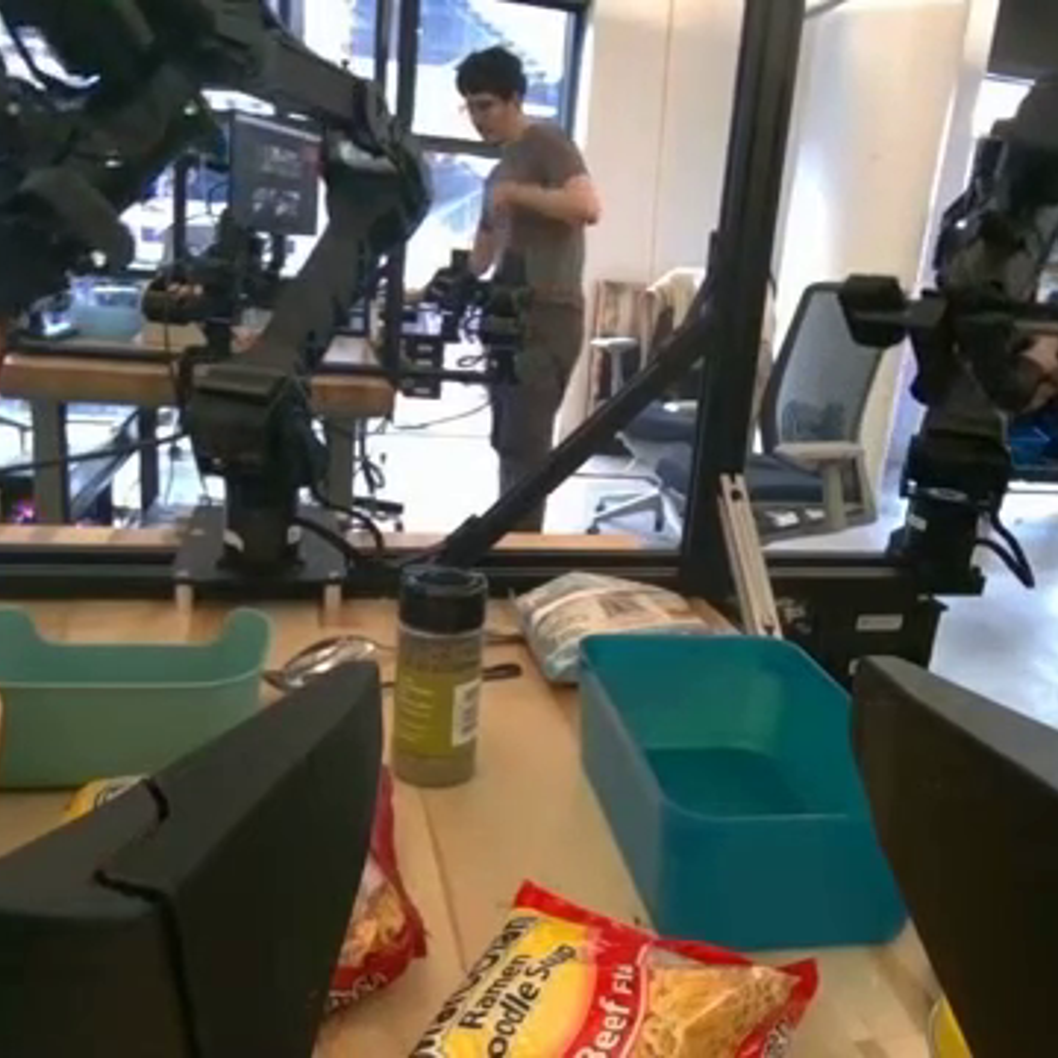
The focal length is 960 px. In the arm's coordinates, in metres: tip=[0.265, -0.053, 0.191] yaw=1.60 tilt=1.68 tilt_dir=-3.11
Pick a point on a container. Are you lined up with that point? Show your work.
Container: at (712, 715)
Spot straight below the gripper: below the picture
Error right in the picture ≈ 0.097 m
Error up in the picture ≈ 0.400 m
Picture right, in the arm's axes = (cos(yaw), sin(yaw)) = (cos(1.60), sin(1.60)) = (-0.029, 1.000)
Picture up, in the arm's axes = (-sin(yaw), cos(yaw)) = (-1.000, -0.029)
Move = error right × picture right + error up × picture up = 0.097 × (-0.029, 1.000) + 0.400 × (-1.000, -0.029) = (-0.403, 0.085) m
New position = tip + move = (0.265, -0.053) + (-0.403, 0.085) = (-0.138, 0.032) m
Distance to move = √((-0.403)² + 0.085²) = 0.412 m
Lined up (within 0.02 m)? 0.412 ≥ 0.02, so no
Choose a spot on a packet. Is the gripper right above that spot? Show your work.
Packet: at (583, 988)
Spot straight below the gripper: below the picture
Error right in the picture ≈ 0.013 m
Error up in the picture ≈ 0.154 m
Picture right, in the arm's axes = (cos(yaw), sin(yaw)) = (cos(1.60), sin(1.60)) = (-0.029, 1.000)
Picture up, in the arm's axes = (-sin(yaw), cos(yaw)) = (-1.000, -0.029)
Move = error right × picture right + error up × picture up = 0.013 × (-0.029, 1.000) + 0.154 × (-1.000, -0.029) = (-0.154, 0.009) m
New position = tip + move = (0.265, -0.053) + (-0.154, 0.009) = (0.111, -0.044) m
Distance to move = √((-0.154)² + 0.009²) = 0.154 m
Lined up (within 0.02 m)? 0.154 ≥ 0.02, so no
